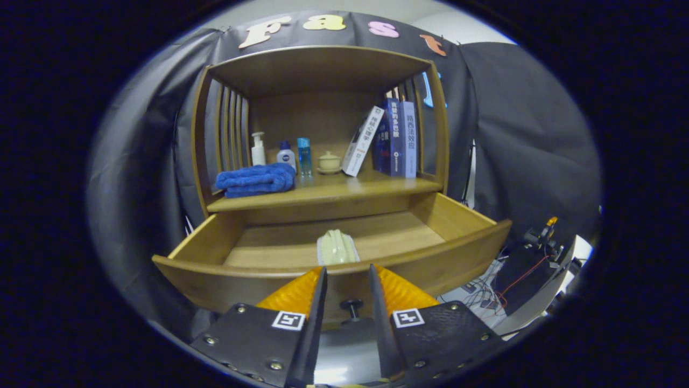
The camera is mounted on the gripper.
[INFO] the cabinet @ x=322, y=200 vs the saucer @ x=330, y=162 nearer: the cabinet
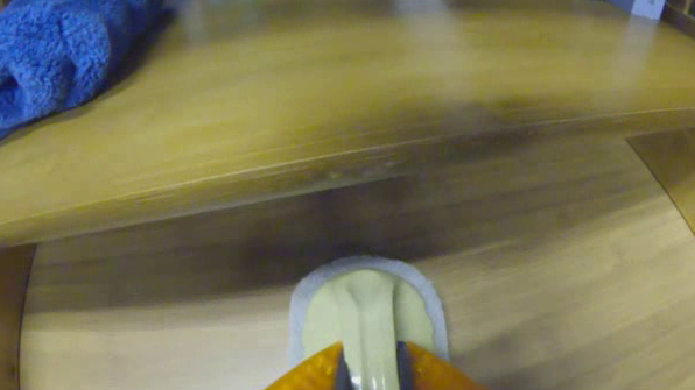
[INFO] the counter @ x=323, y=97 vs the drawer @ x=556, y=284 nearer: the counter
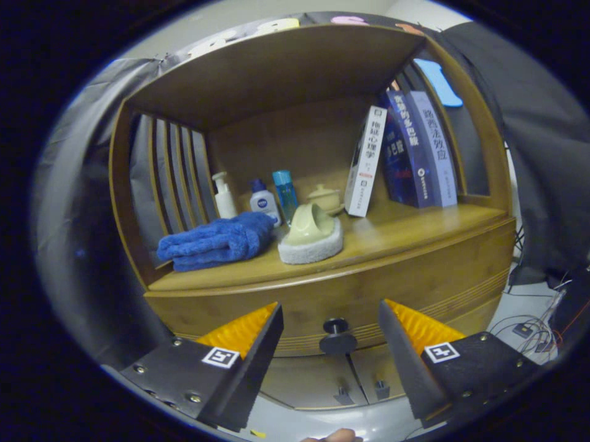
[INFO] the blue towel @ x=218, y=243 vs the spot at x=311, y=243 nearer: the spot at x=311, y=243
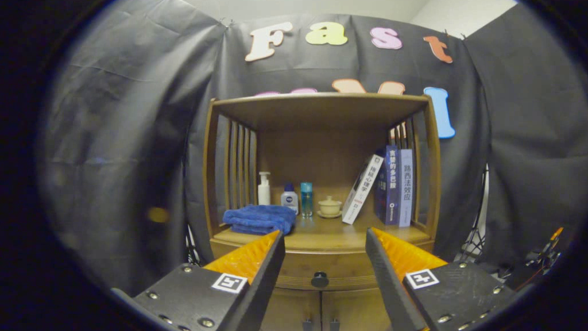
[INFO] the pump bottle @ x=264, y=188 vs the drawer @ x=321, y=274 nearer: the drawer
